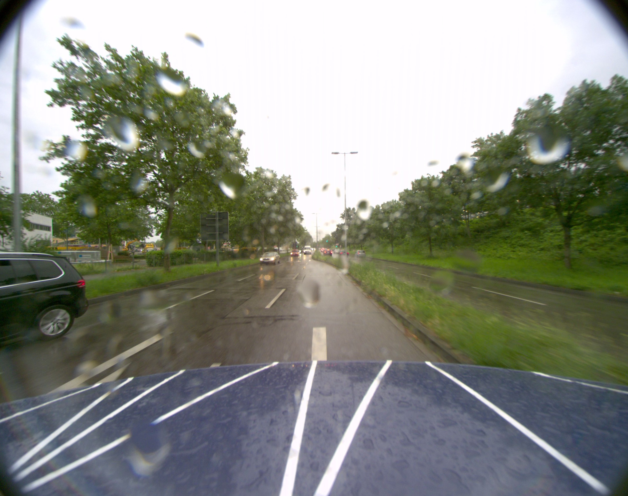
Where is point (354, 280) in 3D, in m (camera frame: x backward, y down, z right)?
(-10.33, 1.40, 1.82)

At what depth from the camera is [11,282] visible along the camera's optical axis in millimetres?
3777

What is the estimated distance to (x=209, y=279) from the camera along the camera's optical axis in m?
15.1

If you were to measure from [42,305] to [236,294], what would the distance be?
5.12m

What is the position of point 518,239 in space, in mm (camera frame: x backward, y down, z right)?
(-22400, -1118, 20684)

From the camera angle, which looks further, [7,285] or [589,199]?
[589,199]

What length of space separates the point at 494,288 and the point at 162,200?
68.9 ft

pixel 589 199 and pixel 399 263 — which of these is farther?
pixel 399 263

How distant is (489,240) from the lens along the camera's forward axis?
26867mm

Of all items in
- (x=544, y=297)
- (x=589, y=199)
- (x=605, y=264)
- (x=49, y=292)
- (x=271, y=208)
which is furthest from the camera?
(x=271, y=208)

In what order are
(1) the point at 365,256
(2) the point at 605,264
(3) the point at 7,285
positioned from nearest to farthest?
(3) the point at 7,285 → (2) the point at 605,264 → (1) the point at 365,256

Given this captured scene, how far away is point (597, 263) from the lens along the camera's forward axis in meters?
12.8

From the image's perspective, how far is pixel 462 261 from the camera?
70.5 feet

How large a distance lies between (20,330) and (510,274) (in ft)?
58.4

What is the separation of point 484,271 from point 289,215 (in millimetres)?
29987

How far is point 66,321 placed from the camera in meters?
4.36

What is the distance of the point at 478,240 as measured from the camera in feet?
94.7

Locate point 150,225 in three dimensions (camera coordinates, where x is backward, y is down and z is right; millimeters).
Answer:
(-33827, -3881, -25334)

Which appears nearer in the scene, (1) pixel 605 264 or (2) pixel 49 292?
(2) pixel 49 292

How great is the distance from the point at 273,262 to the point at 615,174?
23645 mm

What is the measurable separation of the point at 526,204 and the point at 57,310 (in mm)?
18539

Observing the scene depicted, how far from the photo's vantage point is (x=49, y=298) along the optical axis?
4.05m

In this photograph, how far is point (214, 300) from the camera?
25.3 ft
